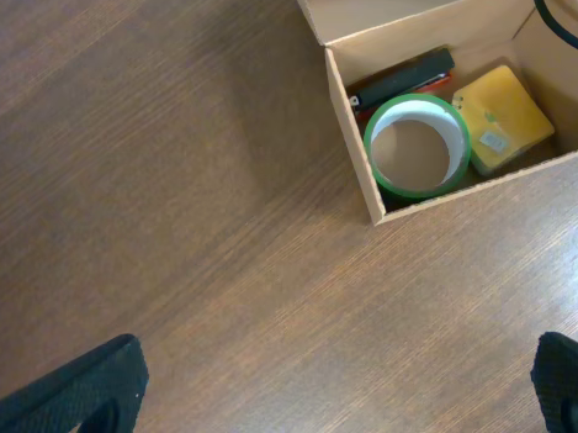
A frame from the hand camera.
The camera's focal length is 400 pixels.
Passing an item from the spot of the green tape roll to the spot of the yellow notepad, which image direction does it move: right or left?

Right

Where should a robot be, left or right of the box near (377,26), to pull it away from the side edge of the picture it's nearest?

Left

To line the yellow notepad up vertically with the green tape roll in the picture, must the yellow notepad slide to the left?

Yes

